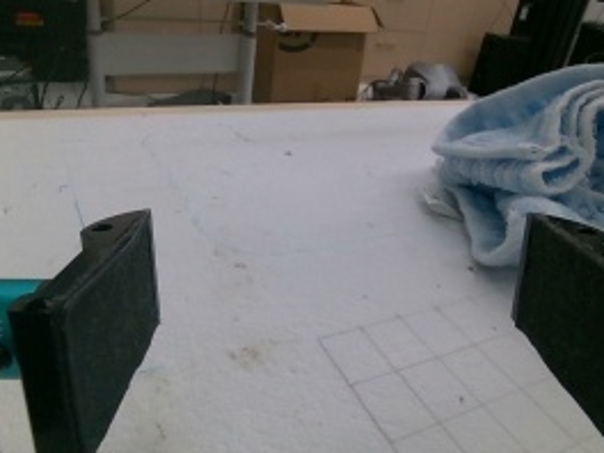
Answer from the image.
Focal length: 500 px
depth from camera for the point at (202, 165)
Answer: Around 313 millimeters
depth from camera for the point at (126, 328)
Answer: Around 83 millimeters
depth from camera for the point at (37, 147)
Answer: Around 307 millimeters
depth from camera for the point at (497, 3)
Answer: Around 2923 millimeters
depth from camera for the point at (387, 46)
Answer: Around 2752 millimeters
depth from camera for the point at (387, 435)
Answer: Around 157 millimeters
